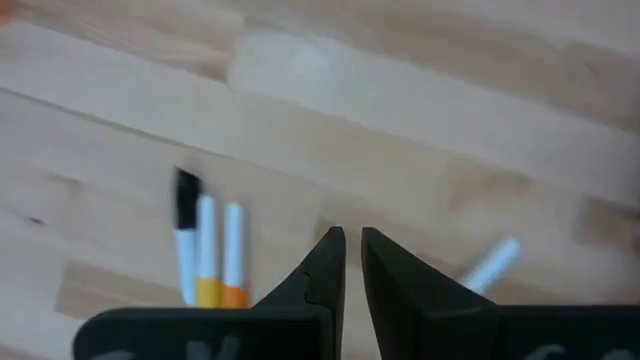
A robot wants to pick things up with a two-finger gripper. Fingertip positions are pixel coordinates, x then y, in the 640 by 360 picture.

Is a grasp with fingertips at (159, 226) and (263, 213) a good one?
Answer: Yes

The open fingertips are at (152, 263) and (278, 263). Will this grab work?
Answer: Yes

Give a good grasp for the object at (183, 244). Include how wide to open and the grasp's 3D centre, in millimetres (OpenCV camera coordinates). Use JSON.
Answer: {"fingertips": [[164, 259], [265, 250]], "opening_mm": 66, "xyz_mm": [-68, 47, 209]}

